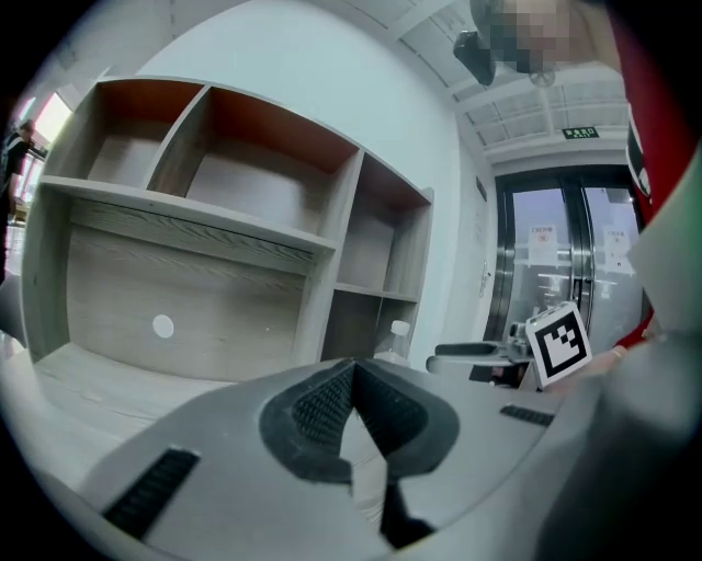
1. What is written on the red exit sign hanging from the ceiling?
The exit sign is green, not red.
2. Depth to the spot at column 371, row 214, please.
approximately 46.0 centimetres
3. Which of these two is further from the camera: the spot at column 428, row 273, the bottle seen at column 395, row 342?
the spot at column 428, row 273
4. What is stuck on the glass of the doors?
Sheets of paper
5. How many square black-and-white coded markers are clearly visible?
One
